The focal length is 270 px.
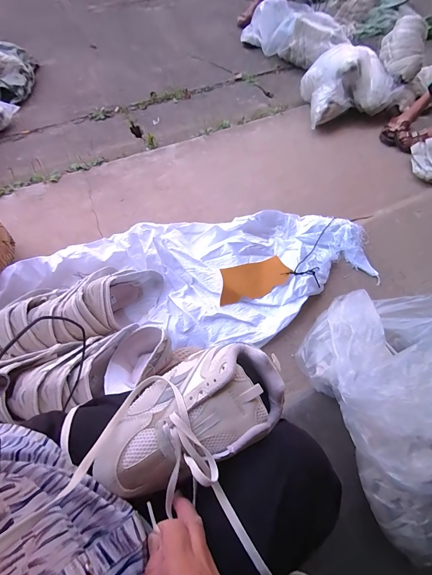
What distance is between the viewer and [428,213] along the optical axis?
3.476 ft

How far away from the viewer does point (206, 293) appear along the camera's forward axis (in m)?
0.852

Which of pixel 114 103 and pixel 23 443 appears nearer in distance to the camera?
pixel 23 443

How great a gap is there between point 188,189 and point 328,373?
0.875 meters

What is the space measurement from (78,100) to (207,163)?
0.981 meters

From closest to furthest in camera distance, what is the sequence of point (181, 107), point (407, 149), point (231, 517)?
point (231, 517) → point (407, 149) → point (181, 107)

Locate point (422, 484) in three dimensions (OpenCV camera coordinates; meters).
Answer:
(0.362, 0.347, 0.477)

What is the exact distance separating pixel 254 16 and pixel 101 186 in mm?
1644

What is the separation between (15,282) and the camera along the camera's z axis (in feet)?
2.519

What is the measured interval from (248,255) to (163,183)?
1.758ft

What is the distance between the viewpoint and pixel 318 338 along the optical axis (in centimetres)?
74.3

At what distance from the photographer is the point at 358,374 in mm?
600

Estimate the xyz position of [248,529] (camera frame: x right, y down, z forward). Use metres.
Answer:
(0.032, 0.235, 0.264)

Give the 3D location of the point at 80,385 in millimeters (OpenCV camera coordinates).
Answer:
(-291, 211, 582)

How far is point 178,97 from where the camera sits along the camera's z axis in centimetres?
160.2

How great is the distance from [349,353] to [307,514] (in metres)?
0.419

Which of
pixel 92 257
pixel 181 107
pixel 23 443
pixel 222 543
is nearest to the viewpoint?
pixel 23 443

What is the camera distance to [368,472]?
57.2 cm

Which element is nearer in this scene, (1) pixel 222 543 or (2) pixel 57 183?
(1) pixel 222 543

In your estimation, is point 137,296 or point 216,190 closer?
point 137,296

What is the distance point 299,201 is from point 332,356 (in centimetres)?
69.8

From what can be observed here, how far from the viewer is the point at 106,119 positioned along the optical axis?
1.473 metres

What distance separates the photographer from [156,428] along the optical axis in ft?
1.005
